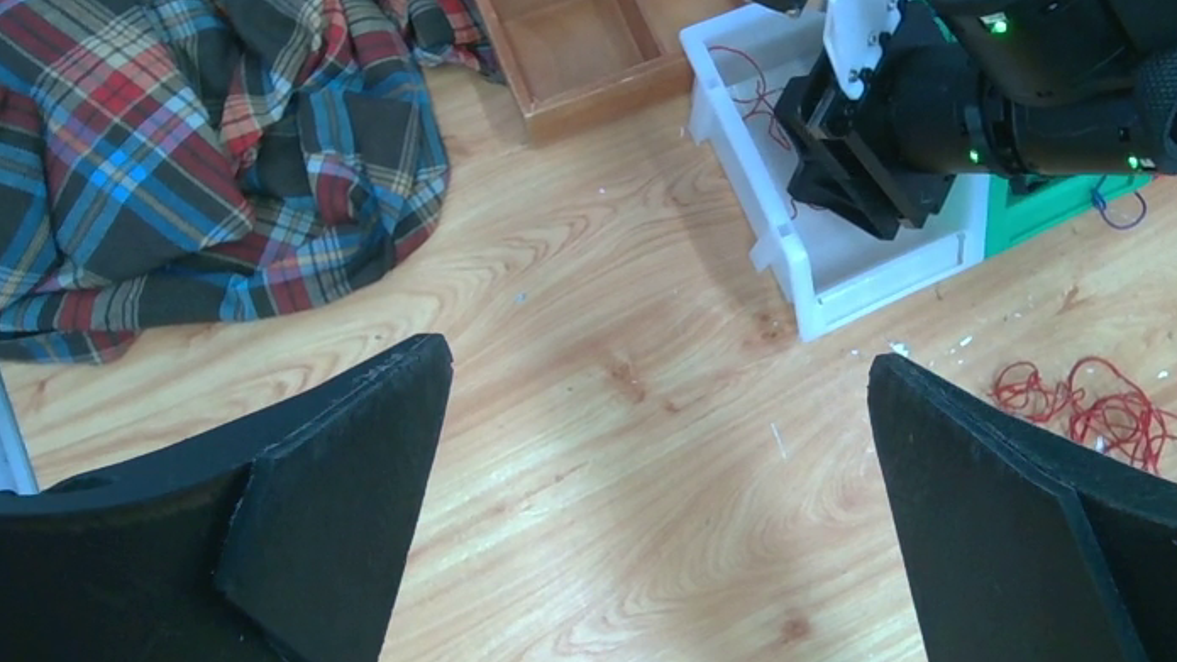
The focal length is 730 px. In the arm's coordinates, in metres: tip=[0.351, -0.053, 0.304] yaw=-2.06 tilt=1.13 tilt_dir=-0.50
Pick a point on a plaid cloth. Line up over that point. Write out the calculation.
Plaid cloth: pixel (190, 159)
Spot straight below the gripper: (648, 426)
Error right in the image: about -0.252 m
Error up in the image: about 0.132 m
Image right, in the arm's axes = (cos(yaw), sin(yaw)) = (cos(-2.06), sin(-2.06)) = (-0.470, -0.883)
Image up, in the arm's axes = (-sin(yaw), cos(yaw)) = (0.883, -0.470)
Move = error right * image right + error up * image up = -0.252 * (-0.470, -0.883) + 0.132 * (0.883, -0.470) = (0.235, 0.160) m
Target = tip + move = (0.351, -0.053) + (0.235, 0.160) = (0.586, 0.107) m
Length of the move = sqrt(0.235^2 + 0.160^2) = 0.284 m
Lined up before moving (within 0.02 m)? 0.284 >= 0.02, so no
